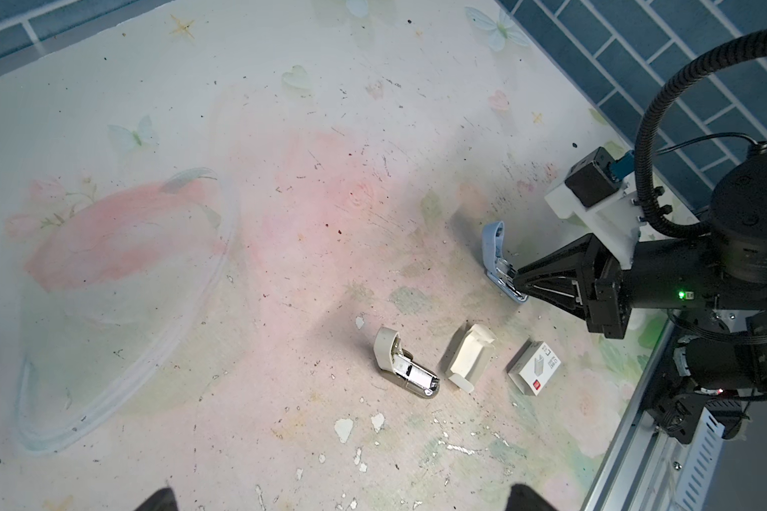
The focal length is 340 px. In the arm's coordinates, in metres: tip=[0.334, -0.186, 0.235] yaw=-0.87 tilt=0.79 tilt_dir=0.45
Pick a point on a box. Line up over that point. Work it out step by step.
Box: pixel (533, 370)
Where the gripper would land: (275, 444)
Offset right in the picture: about 0.280 m
Offset up in the picture: about 0.065 m
Picture right, in the arm's axes = (cos(yaw), sin(yaw)) = (cos(-0.87), sin(-0.87)) = (0.645, -0.764)
Picture up, in the arm's axes = (-sin(yaw), cos(yaw)) = (0.764, 0.645)
Move = offset right * picture right + offset up * picture up = 0.280 * (0.645, -0.764) + 0.065 * (0.764, 0.645) = (0.230, -0.172) m
Goal = tip + move = (0.334, -0.186) + (0.230, -0.172) = (0.564, -0.358) m
Distance to move = sqrt(0.230^2 + (-0.172)^2) = 0.287 m
Lined up before moving (within 0.02 m)? 0.287 >= 0.02, so no
